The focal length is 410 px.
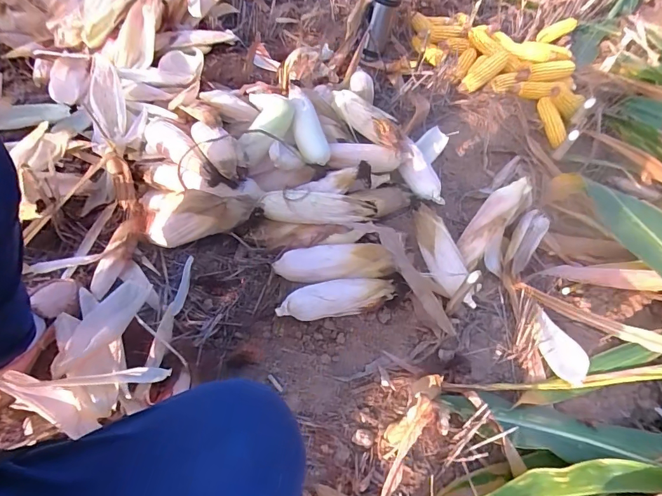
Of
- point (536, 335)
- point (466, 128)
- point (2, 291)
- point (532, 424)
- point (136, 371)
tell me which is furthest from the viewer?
point (466, 128)

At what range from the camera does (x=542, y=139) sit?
1.304 meters

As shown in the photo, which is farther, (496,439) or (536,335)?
(536,335)

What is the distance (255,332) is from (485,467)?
47.1 cm

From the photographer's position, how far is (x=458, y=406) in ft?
2.442

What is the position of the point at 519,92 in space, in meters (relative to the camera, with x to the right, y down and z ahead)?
(0.627, -0.517, 1.359)

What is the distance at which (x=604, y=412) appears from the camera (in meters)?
0.782

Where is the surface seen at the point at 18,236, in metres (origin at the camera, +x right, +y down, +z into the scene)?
(-0.420, -0.016, 0.549)

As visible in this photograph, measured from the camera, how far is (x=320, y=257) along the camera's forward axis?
0.832 m

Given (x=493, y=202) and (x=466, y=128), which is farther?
(x=466, y=128)

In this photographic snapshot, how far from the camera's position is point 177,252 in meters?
0.858

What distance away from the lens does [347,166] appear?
92.6cm

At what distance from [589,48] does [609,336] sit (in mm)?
1429

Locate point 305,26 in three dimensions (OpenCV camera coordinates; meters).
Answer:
(-0.090, -0.795, 1.465)

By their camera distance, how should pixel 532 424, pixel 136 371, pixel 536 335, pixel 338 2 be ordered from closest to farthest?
pixel 136 371 < pixel 532 424 < pixel 536 335 < pixel 338 2

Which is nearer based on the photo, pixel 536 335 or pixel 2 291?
pixel 2 291

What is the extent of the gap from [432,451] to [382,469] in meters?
0.095

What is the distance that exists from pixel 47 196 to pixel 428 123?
1009 mm

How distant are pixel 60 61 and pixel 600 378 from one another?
1511mm

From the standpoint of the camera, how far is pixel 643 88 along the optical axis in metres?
1.359

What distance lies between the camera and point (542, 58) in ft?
4.585

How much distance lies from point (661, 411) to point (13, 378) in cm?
116.8

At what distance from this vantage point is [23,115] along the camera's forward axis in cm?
99.9
